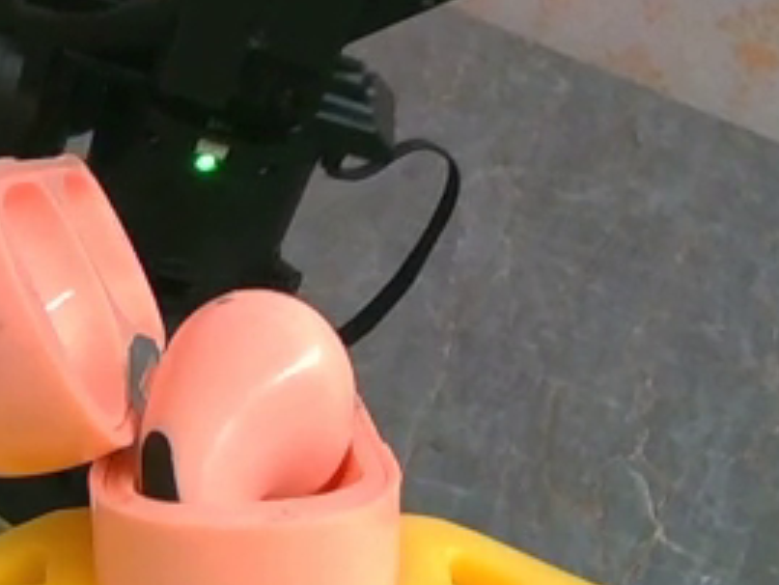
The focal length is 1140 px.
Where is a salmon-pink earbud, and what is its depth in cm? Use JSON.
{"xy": [253, 392], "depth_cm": 7.5}
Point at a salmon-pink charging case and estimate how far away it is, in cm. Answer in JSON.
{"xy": [7, 302], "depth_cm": 6.9}
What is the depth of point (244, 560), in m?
0.067
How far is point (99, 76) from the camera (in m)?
0.263
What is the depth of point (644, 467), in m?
0.457
